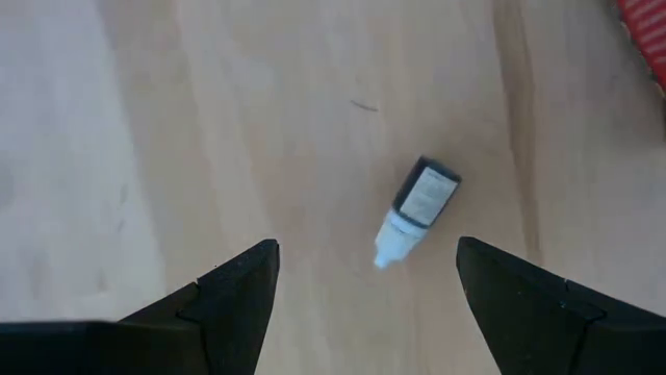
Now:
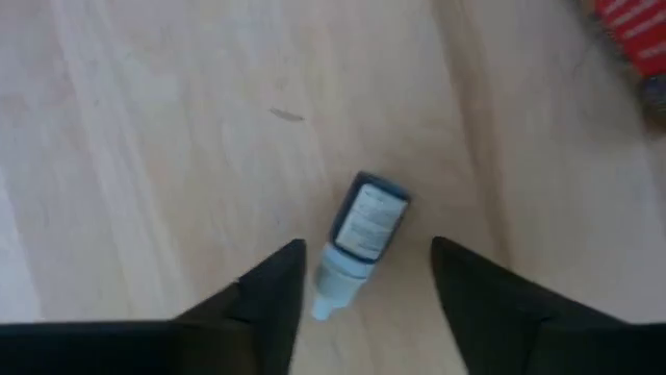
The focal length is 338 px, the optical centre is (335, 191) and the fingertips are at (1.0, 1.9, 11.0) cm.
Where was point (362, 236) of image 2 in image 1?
[420, 207]
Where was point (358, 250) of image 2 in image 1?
[415, 217]
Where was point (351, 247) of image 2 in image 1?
[410, 214]
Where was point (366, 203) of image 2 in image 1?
[426, 182]
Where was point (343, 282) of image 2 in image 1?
[402, 241]
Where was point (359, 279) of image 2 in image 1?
[415, 239]
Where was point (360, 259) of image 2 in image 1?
[416, 224]
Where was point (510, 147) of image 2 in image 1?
[547, 143]
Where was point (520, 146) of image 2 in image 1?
[556, 143]
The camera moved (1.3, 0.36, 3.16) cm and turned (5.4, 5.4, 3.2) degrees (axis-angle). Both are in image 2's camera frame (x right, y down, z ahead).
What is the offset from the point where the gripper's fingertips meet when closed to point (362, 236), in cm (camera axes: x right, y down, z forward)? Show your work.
Match in image 1: (420, 207)
Lens distortion: small
With the camera's turn undone = (420, 207) rotated by (-5.4, -5.4, -3.2) degrees = (389, 235)
Shift in x = 389 - 362 = 27 px
Pixels from centre = 389 - 335 = 54 px
Depth = (focal length * move right - pixels from centre * move ahead) / shift = (338 * 1.3 - 54 * 3.16) / 27 = (439.4 - 170.64) / 27 = 268.76 / 27 = 10.0 cm
Right of the camera = (x - centre x) * depth / focal length = (362 - 335) * 10.0 / 338 = 0.8 cm
Down from the camera = (y - centre y) * depth / focal length = (236 - 191) * 10.0 / 338 = 1.3 cm
From the fingertips = (right, down, depth) - fingertips = (0.8, 1.3, 10.0) - (1.0, 1.9, 11.0) = (-0.2, -0.6, -1.0) cm
Between the fingers? yes
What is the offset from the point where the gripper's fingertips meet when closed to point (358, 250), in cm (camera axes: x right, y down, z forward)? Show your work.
Match in image 1: (415, 217)
Lens distortion: small
With the camera's turn undone = (415, 217) rotated by (-5.4, -5.4, -3.2) degrees = (385, 245)
Shift in x = 385 - 358 = 27 px
Pixels from centre = 385 - 335 = 50 px
Depth = (focal length * move right - pixels from centre * move ahead) / shift = (338 * 1.3 - 50 * 3.16) / 27 = (439.4 - 158) / 27 = 281.4 / 27 = 10.4 cm
Right of the camera = (x - centre x) * depth / focal length = (358 - 335) * 10.4 / 338 = 0.7 cm
Down from the camera = (y - centre y) * depth / focal length = (250 - 191) * 10.4 / 338 = 1.8 cm
From the fingertips = (right, down, depth) - fingertips = (0.7, 1.8, 10.4) - (1.0, 1.9, 11.0) = (-0.3, -0.1, -0.6) cm
Between the fingers? yes
